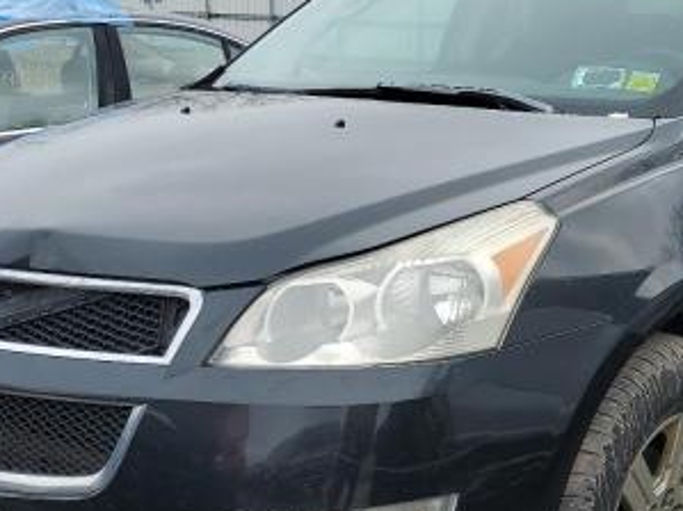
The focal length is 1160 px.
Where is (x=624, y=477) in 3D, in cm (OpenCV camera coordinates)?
(57, 45, 227)

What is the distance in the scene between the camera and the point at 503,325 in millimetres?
2078

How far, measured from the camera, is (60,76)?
5573 mm

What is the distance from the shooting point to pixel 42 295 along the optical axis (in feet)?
7.45

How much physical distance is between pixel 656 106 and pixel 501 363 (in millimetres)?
1024

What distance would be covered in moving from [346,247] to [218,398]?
0.36 metres

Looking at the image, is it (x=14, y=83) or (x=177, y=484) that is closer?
(x=177, y=484)

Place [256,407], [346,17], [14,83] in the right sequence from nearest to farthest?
[256,407]
[346,17]
[14,83]

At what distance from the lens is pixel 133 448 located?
6.75ft

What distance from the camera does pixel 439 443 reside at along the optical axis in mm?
1996

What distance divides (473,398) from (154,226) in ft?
2.28

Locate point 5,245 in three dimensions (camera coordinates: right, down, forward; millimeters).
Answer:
(-654, -18, 2350)

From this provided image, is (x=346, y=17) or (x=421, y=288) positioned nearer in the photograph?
(x=421, y=288)

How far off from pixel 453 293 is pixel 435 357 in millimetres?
135

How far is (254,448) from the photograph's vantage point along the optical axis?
200 centimetres

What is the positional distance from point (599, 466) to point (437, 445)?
40cm

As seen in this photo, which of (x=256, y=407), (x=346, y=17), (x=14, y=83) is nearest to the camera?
(x=256, y=407)

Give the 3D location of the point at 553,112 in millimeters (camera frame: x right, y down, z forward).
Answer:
(515, -346, 2796)

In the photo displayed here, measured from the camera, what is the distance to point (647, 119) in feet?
8.86

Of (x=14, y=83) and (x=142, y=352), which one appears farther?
(x=14, y=83)

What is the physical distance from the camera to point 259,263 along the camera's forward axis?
83.2 inches

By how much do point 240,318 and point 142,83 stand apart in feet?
12.9

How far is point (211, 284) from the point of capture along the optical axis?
6.92ft
